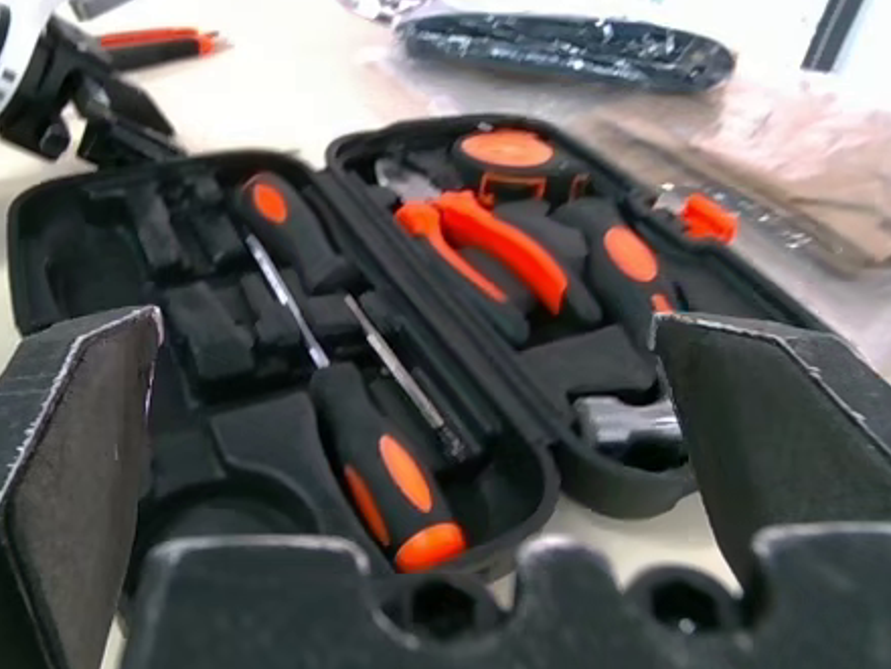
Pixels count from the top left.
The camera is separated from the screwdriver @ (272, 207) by 0.35 m.
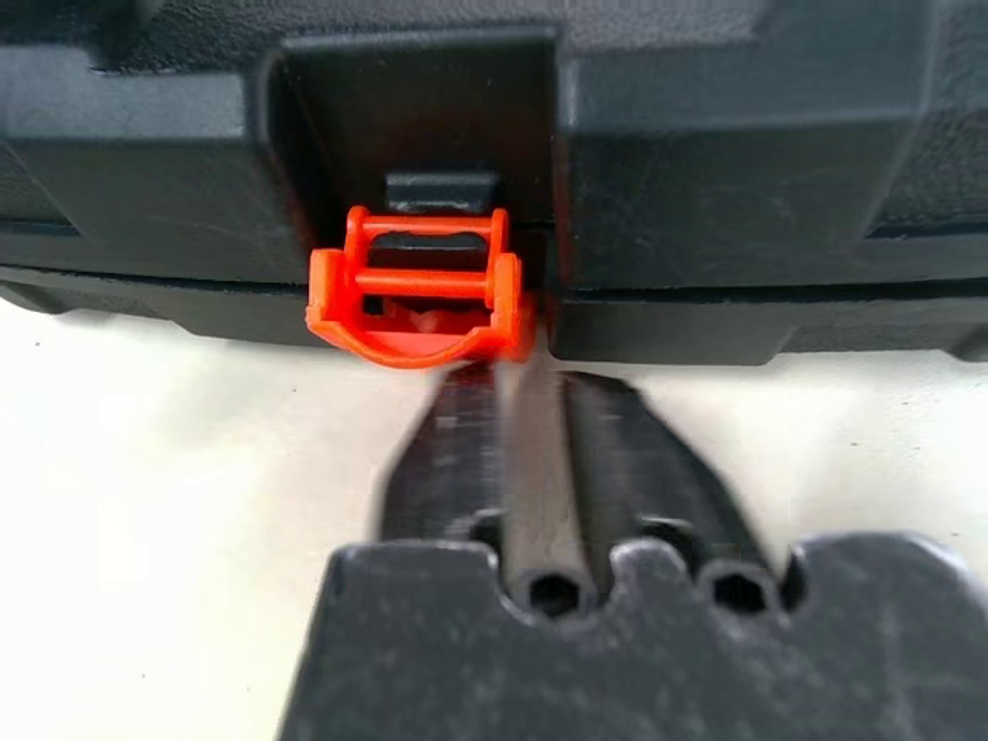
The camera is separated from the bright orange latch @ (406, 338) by 0.08 m.
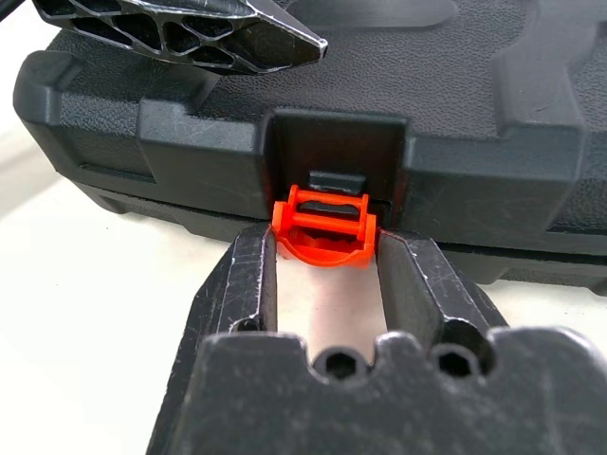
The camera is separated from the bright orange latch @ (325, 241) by 0.11 m.
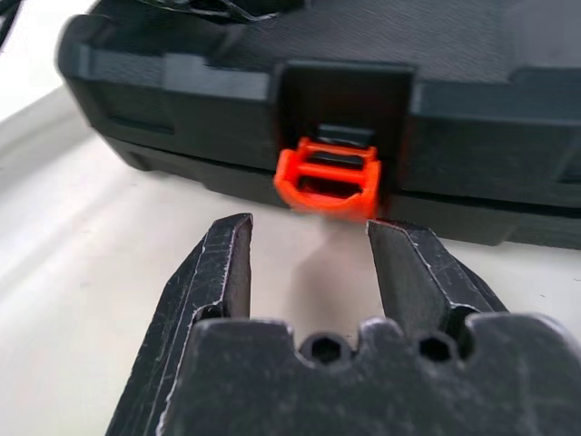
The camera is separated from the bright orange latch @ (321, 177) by 0.10 m.
